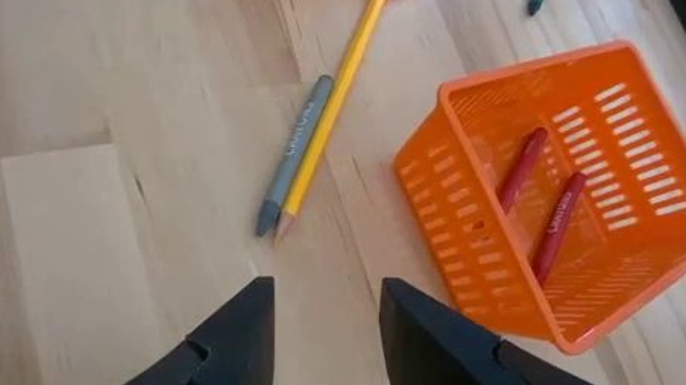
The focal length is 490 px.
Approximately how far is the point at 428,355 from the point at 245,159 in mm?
147

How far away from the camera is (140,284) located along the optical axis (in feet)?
0.56

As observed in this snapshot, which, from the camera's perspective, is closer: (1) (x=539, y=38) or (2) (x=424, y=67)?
(2) (x=424, y=67)

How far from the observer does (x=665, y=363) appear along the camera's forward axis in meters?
0.30

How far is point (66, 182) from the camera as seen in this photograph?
0.17 m

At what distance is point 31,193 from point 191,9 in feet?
0.36

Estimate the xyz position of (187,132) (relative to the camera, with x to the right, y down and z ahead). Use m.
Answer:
(-0.065, -0.025, 0.201)

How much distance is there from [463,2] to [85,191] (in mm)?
255

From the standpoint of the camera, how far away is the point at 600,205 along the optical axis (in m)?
0.30

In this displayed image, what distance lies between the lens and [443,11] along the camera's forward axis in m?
0.31

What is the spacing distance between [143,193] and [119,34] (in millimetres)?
71

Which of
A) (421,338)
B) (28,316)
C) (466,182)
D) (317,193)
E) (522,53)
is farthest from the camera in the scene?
(522,53)

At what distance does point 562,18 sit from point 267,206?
0.28 m

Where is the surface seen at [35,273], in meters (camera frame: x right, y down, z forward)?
(-0.104, 0.028, 0.156)

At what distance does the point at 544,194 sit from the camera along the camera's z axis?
0.30m

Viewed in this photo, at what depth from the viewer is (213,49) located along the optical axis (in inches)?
8.70

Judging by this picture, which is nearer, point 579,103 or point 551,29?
point 579,103

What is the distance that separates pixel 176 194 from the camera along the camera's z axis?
190 mm

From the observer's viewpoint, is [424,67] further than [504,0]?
No

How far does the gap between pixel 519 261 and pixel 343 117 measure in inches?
4.16

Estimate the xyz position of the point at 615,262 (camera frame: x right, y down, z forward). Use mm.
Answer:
(140, 37, 271)

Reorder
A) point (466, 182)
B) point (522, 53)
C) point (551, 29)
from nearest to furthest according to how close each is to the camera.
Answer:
1. point (466, 182)
2. point (522, 53)
3. point (551, 29)

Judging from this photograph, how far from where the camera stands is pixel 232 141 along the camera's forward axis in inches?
8.27
